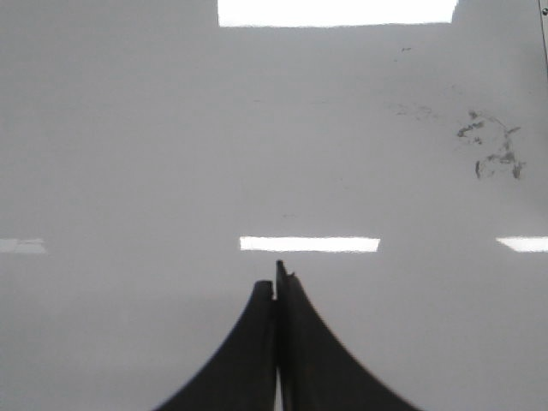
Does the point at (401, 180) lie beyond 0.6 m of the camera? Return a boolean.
False
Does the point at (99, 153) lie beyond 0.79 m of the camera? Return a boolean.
False
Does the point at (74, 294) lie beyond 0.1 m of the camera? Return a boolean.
True
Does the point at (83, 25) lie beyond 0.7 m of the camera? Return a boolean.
False
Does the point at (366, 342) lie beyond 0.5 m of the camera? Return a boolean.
False
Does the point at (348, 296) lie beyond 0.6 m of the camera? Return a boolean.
False
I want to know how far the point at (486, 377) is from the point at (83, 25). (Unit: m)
0.417 m
